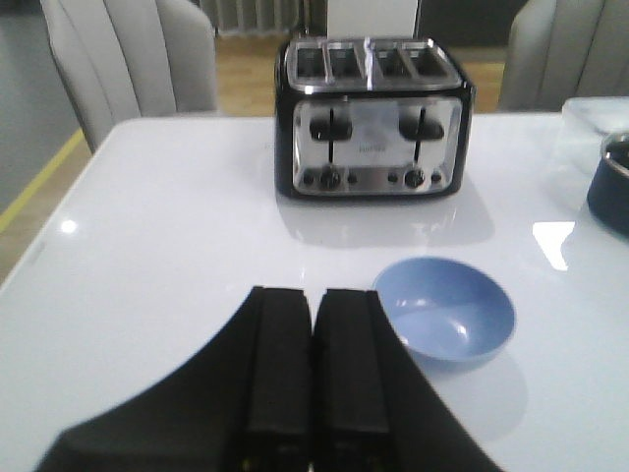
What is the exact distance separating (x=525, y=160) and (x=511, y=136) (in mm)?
88

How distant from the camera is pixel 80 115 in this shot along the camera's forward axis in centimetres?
137.7

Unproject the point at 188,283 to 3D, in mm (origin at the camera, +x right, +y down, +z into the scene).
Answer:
(-147, 80, 558)

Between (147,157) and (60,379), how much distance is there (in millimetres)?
421

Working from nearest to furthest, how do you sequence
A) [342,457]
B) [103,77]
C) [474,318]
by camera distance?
1. [342,457]
2. [474,318]
3. [103,77]

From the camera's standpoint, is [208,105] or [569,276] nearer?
[569,276]

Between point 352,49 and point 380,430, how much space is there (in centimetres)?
70.0

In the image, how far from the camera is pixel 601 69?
156.3 centimetres

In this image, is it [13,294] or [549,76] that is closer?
[13,294]

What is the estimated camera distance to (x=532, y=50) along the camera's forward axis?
1569mm

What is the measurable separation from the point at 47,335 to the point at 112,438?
0.510 meters

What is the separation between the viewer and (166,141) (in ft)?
2.773

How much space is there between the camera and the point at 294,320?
102mm

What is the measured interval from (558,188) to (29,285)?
0.711 m

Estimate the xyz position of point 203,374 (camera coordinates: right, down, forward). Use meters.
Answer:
(-0.019, 0.027, 0.081)

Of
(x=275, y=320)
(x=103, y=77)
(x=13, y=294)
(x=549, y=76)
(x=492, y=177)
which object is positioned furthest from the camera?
(x=549, y=76)

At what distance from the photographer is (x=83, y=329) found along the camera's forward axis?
0.506 m

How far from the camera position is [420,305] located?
1.695 feet

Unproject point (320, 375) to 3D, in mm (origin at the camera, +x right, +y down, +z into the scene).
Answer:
(1, 29, 87)

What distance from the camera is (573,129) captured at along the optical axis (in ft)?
2.532

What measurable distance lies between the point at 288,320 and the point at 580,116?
787mm

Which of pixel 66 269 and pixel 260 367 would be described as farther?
pixel 66 269

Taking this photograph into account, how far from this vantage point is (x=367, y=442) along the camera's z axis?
7.2 centimetres
